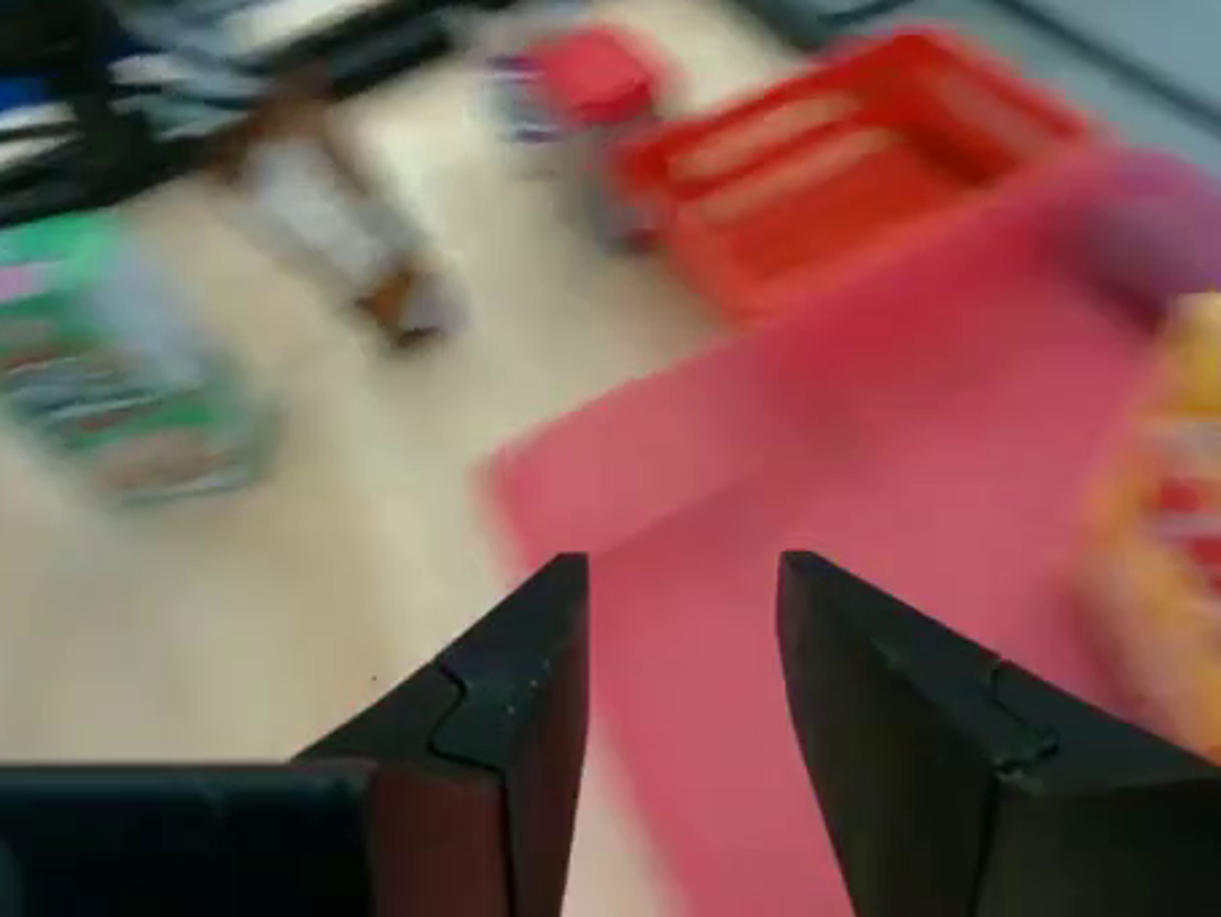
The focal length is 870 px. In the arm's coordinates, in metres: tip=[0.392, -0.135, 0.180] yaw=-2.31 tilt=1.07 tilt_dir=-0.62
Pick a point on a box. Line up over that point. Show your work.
Box: pixel (38, 302)
Where the gripper would land: (776, 906)
Gap right in the picture ~ -0.211 m
Gap up in the picture ~ 0.163 m
Picture right, in the arm's axes = (cos(yaw), sin(yaw)) = (cos(-2.31), sin(-2.31)) = (-0.674, -0.739)
Picture up, in the arm's axes = (-sin(yaw), cos(yaw)) = (0.739, -0.674)
Move = gap right * picture right + gap up * picture up = -0.211 * (-0.674, -0.739) + 0.163 * (0.739, -0.674) = (0.263, 0.046) m
Target = tip + move = (0.392, -0.135) + (0.263, 0.046) = (0.655, -0.089) m
Distance to move = sqrt(0.263**2 + 0.046**2) = 0.267 m
Lined up before moving (within 0.02 m)? 0.267 >= 0.02, so no
